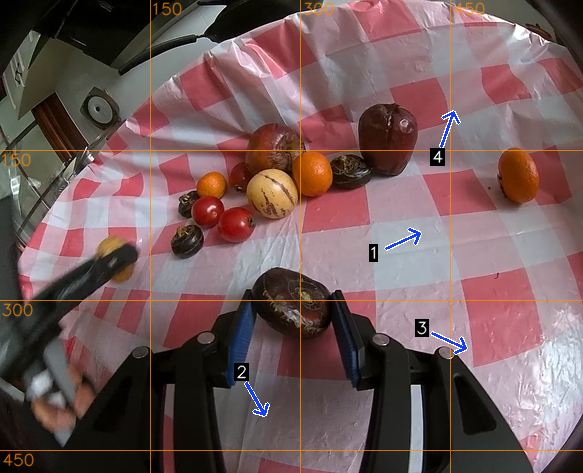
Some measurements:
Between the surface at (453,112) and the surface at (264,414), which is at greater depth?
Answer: the surface at (453,112)
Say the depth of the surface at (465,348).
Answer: 8.4 cm
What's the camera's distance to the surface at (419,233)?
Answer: 14.3 cm
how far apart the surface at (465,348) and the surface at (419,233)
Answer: 8.7 cm
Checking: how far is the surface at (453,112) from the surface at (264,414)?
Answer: 29.6 cm
